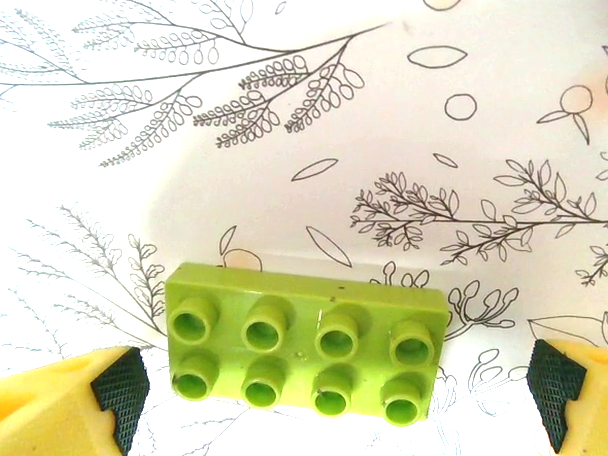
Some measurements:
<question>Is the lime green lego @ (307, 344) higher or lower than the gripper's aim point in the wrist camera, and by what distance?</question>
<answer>0.5 centimetres up</answer>
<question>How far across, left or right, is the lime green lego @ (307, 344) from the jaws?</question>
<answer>0.7 centimetres to the left</answer>
